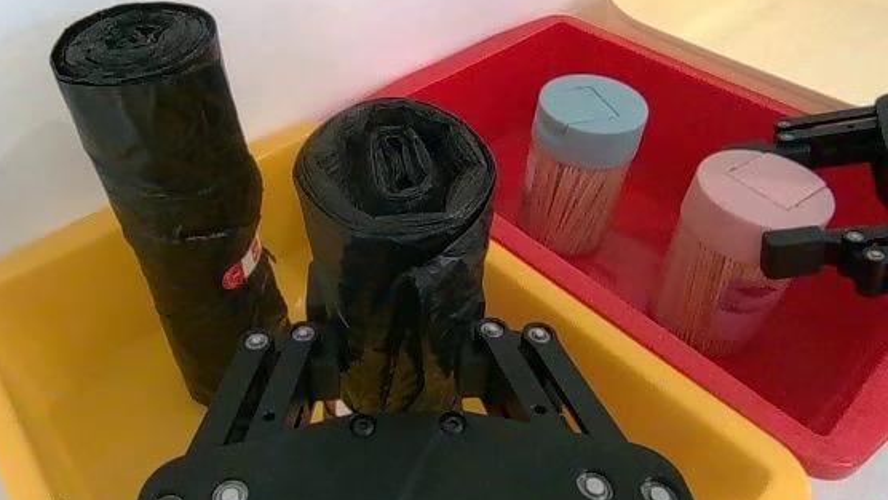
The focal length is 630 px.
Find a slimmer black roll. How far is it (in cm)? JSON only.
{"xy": [138, 67], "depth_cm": 16.5}
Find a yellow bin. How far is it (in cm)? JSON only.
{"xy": [83, 408], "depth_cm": 27.1}
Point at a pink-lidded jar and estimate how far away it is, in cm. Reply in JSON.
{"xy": [716, 296], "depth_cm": 26.0}
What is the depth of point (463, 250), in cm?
14.0
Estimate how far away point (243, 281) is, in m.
0.222
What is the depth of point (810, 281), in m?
0.311
